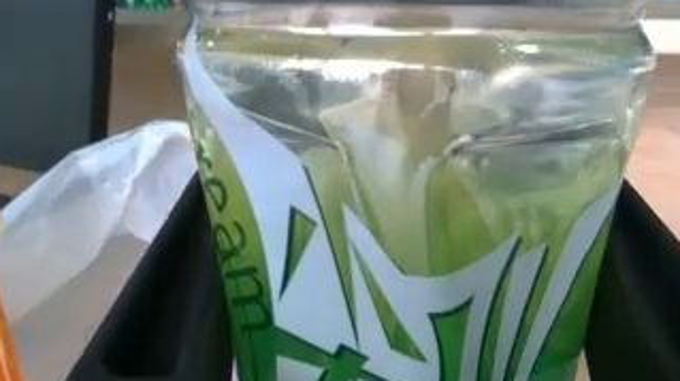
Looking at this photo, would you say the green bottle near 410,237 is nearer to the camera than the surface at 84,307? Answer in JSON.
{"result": true}
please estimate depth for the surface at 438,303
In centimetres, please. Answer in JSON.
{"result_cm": 8}
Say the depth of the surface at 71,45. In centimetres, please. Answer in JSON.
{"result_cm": 41}
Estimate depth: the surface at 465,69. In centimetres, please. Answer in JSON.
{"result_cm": 7}
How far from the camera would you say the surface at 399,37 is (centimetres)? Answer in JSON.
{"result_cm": 7}
